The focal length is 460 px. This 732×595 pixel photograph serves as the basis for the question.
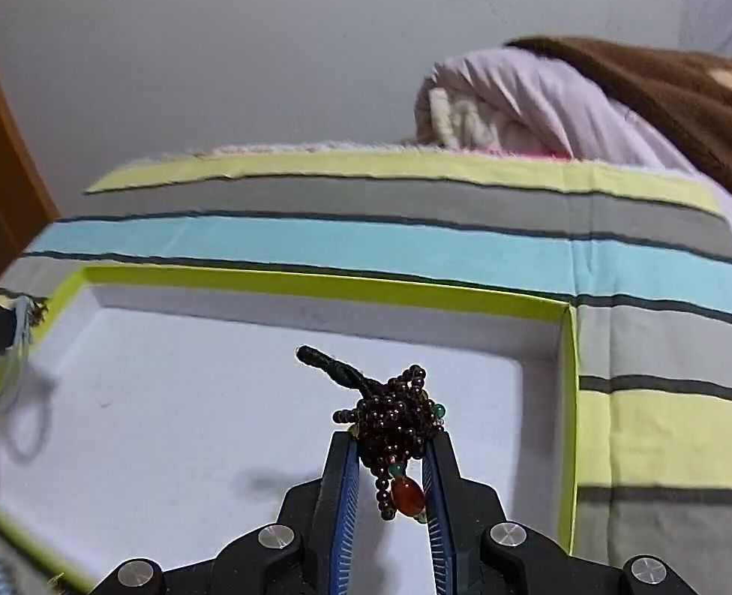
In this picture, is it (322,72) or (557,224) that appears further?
(322,72)

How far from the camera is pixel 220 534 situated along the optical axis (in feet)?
0.51

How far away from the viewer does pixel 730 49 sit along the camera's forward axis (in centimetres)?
123.0

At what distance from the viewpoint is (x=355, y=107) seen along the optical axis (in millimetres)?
1237

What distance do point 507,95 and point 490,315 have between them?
0.42 metres

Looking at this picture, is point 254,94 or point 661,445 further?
point 254,94

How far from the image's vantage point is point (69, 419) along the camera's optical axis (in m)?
0.21

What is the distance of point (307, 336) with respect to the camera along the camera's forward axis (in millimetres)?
223

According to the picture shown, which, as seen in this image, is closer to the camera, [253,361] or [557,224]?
[253,361]

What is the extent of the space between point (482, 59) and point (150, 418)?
57.0 cm

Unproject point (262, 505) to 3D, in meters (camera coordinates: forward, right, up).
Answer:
(0.163, -0.041, -0.080)

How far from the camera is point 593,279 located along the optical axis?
0.22 meters

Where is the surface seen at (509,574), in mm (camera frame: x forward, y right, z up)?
(64, 24, -46)

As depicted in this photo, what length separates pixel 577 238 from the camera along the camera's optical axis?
0.820 ft

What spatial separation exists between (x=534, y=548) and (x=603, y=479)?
0.10 meters

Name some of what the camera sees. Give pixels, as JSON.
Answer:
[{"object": "dark beaded bracelet", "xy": [394, 409]}]

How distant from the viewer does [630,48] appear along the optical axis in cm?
48.9

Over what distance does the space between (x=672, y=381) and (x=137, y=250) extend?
34.9 cm
